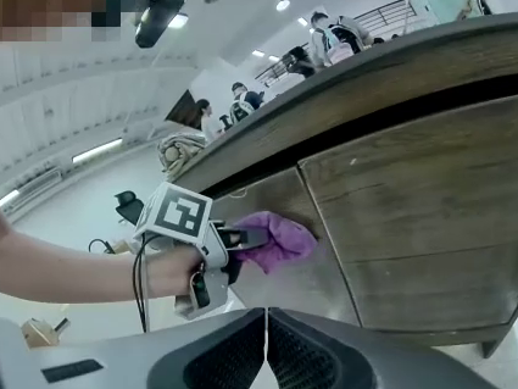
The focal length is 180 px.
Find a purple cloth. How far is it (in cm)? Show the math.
Location: (293, 242)
Opposite edges: (260, 266), (284, 218)
Size in the image = sqrt((284 - 260)^2 + (266 - 218)^2) = 54 px
Physical size: about 9.1 cm
Depth = focal length * physical size / size in the image = 180 * 9.1 / 54 = 30.3 cm
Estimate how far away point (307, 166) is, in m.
0.25
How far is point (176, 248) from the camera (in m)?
0.21
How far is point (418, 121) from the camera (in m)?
0.15
